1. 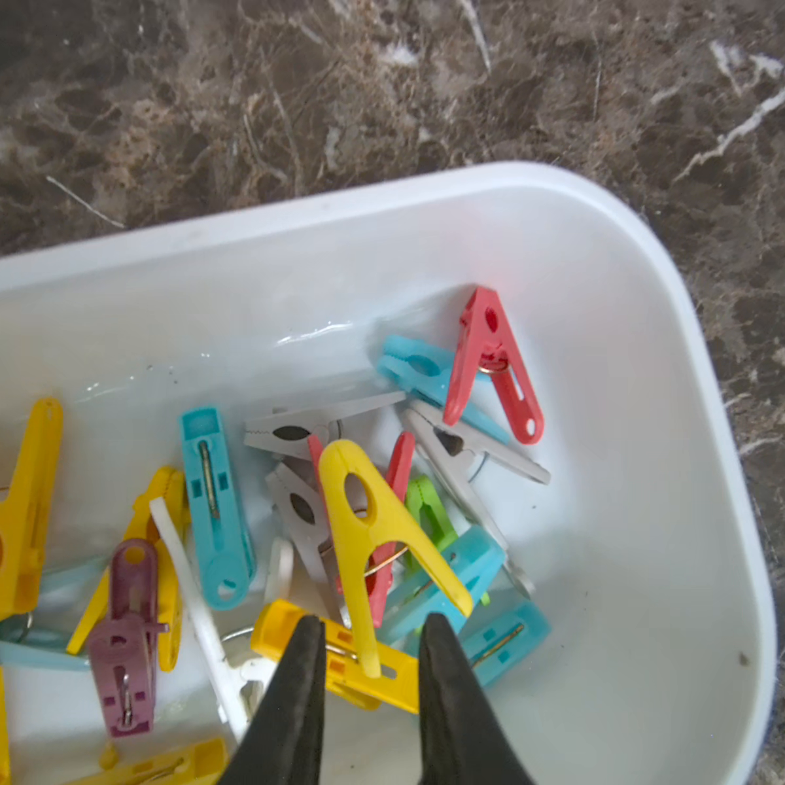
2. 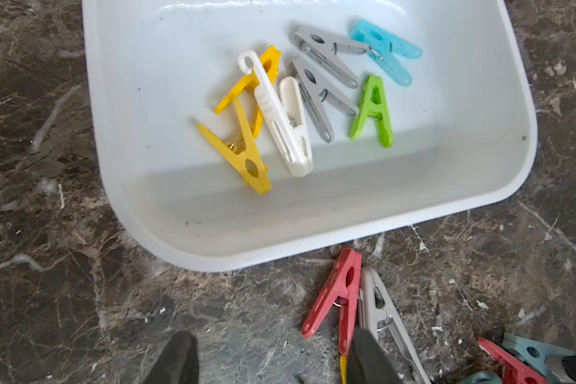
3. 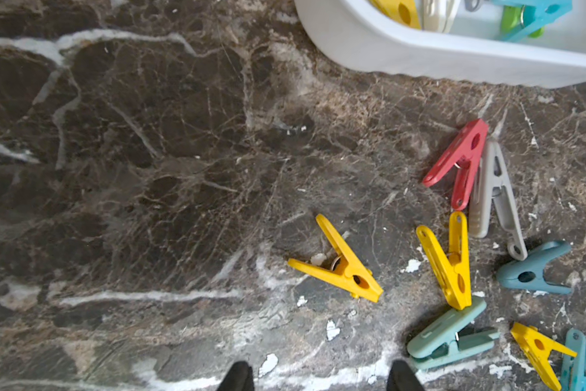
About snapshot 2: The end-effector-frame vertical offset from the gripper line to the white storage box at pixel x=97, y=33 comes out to 52 millimetres up.
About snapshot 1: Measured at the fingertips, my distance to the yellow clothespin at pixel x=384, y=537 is 28 millimetres.
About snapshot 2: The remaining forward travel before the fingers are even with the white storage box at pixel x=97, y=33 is 102 millimetres.
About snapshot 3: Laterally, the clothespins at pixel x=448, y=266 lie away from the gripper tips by 79 millimetres to the right.
